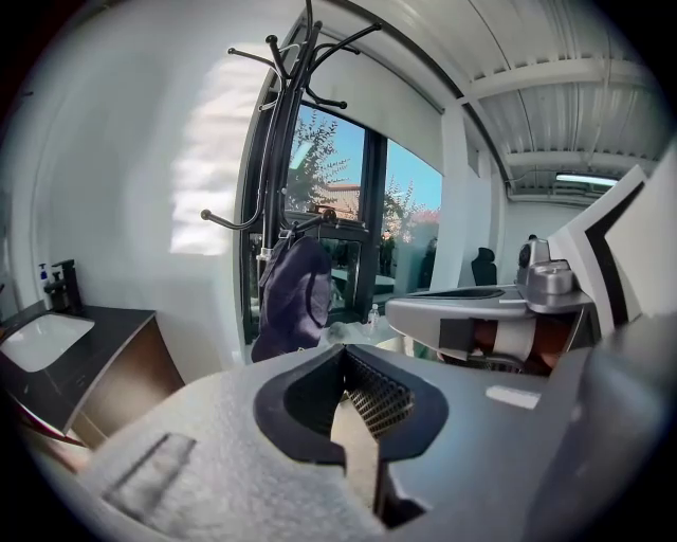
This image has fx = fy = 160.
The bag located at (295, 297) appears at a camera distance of 21.7 centimetres.
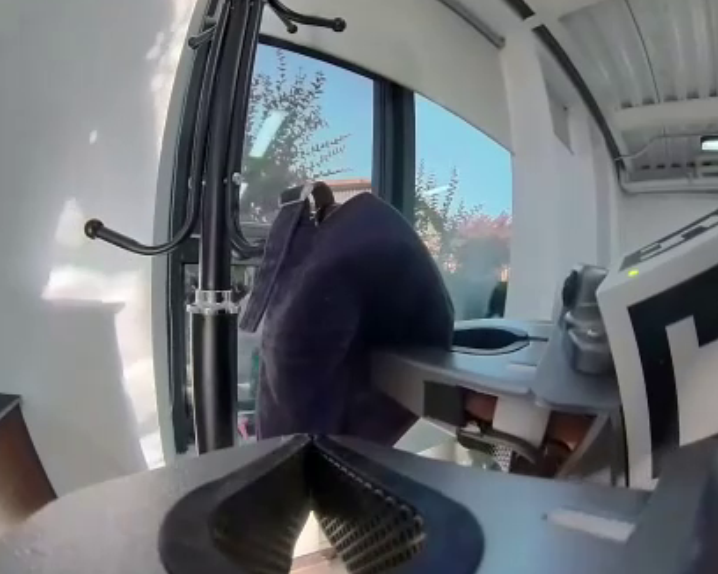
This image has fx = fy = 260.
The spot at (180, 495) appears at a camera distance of 4.7 centimetres.
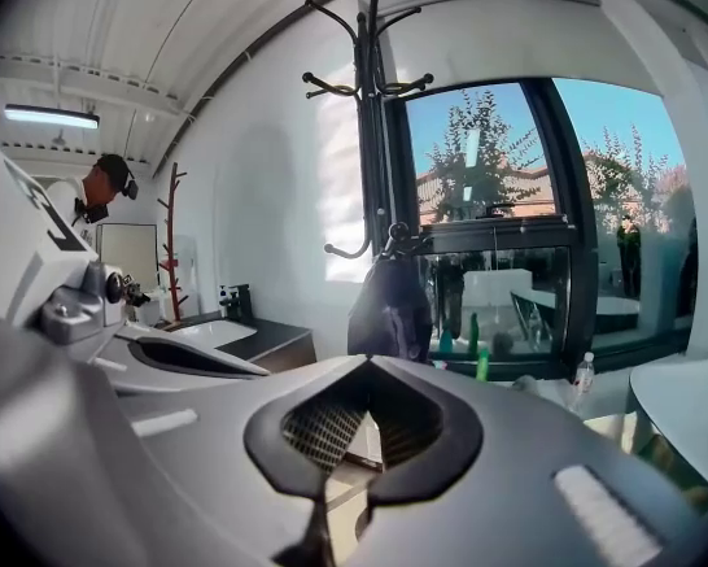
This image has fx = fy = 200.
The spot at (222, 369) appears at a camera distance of 11.1 centimetres.
